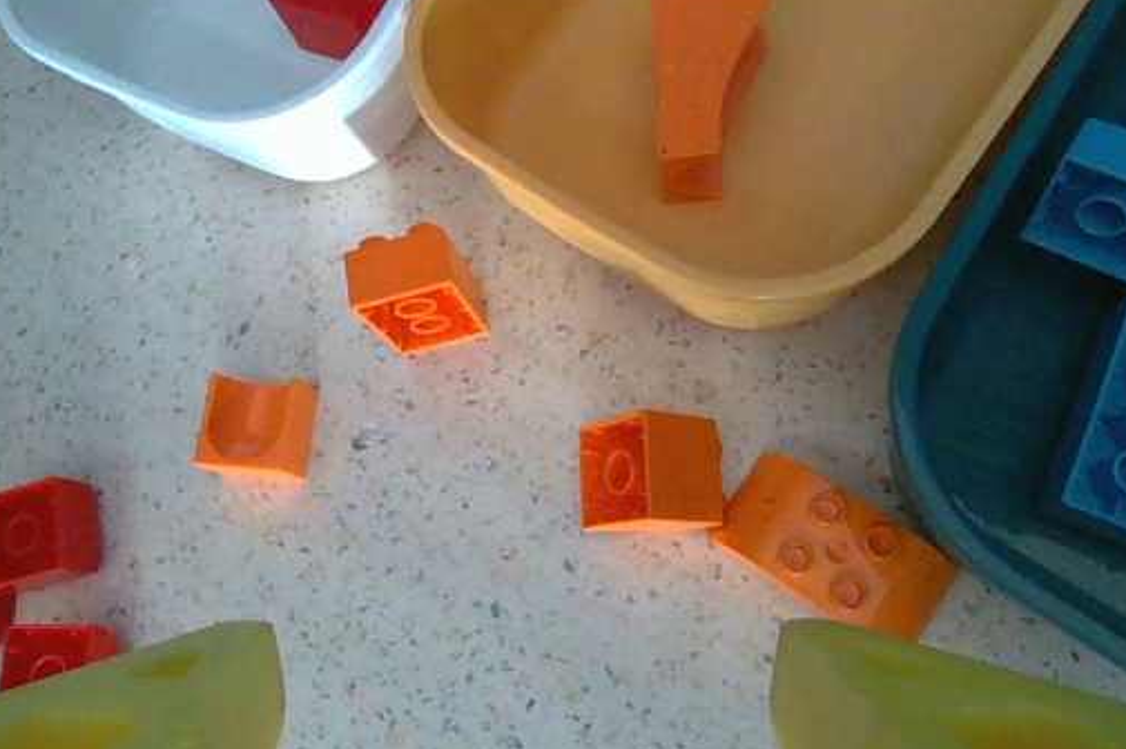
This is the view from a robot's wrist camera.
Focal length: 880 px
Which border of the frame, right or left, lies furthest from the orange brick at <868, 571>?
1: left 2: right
1
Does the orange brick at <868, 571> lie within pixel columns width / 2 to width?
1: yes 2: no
1
